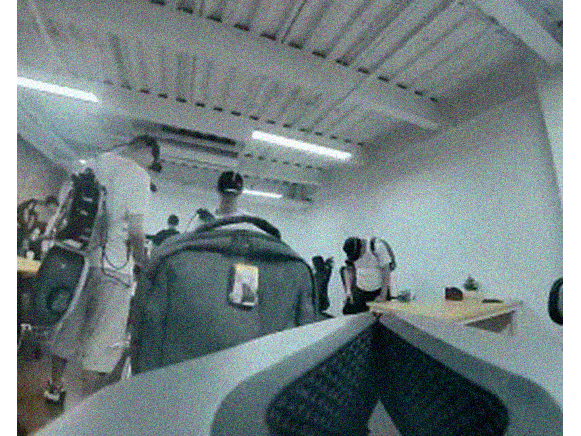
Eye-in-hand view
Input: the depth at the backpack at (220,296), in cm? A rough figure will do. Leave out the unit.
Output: 45
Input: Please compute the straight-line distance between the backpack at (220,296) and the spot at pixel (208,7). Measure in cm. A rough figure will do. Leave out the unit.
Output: 249
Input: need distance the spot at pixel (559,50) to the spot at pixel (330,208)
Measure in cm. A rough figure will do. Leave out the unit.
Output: 440
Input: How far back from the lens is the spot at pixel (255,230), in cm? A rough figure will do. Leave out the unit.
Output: 54
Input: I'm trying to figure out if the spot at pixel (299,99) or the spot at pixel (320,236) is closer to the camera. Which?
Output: spot at pixel (299,99)
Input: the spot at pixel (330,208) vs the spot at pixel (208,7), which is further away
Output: spot at pixel (330,208)
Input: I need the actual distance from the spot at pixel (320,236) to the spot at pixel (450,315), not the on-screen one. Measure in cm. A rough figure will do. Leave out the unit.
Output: 389
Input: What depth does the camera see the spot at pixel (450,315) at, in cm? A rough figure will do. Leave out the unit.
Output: 186
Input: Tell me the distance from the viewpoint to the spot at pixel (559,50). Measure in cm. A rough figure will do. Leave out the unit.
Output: 133
